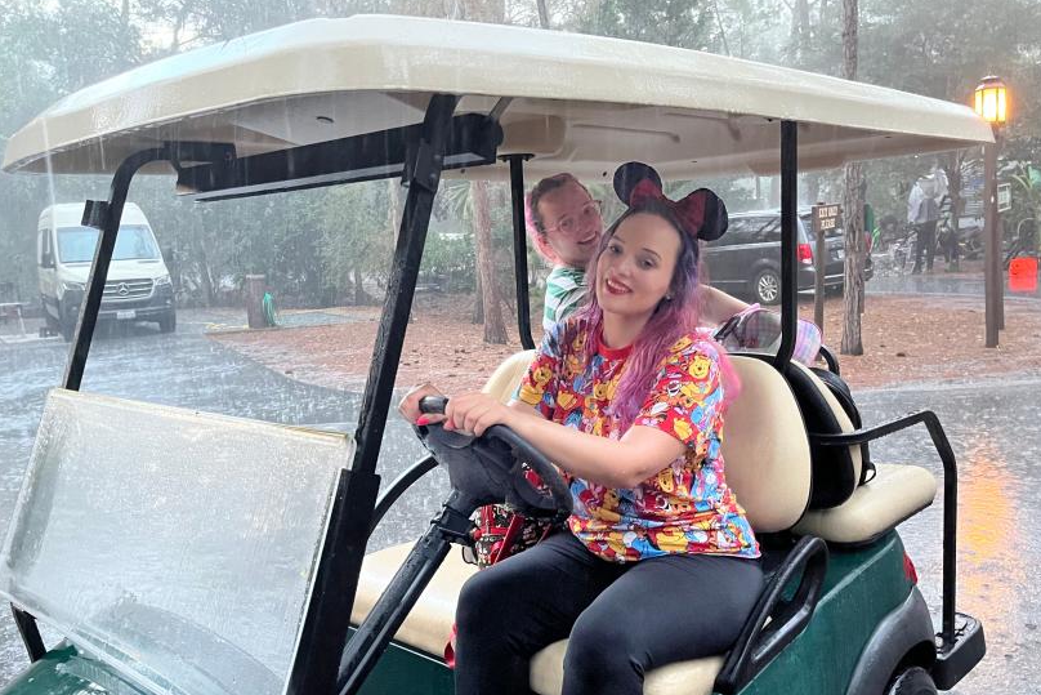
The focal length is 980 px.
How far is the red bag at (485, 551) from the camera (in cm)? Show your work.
Edges: (557, 520), (447, 666)
Physical span ≈ 40.6 cm
Apparent span = √((557 - 447)² + (666 - 520)²) = 183 px
Distance from the camera = focal length × physical span / apparent span = 980 × 40.6 / 183 = 217.4 cm
